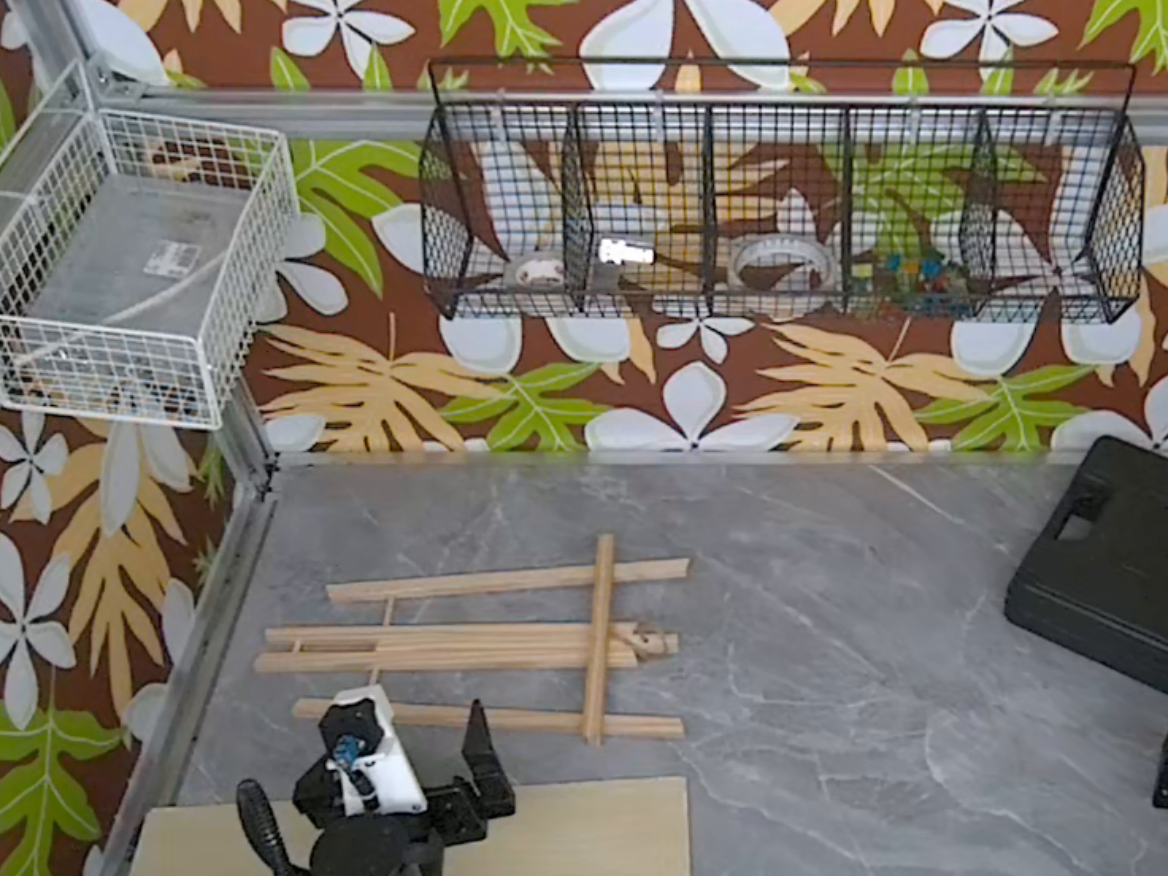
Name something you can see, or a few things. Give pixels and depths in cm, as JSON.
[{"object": "black plastic case", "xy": [1141, 541], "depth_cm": 109.6}]
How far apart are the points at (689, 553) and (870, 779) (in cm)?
29.9
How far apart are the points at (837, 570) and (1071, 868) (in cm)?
36.1
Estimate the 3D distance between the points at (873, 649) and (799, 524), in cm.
16.6
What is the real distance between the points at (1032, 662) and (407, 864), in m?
0.608
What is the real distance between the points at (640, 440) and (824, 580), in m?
0.273
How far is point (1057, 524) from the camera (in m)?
1.137
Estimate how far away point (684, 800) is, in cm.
97.7
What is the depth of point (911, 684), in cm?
105.7
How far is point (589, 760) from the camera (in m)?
1.002
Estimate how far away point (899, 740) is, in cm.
102.1
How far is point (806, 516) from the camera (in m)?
1.184
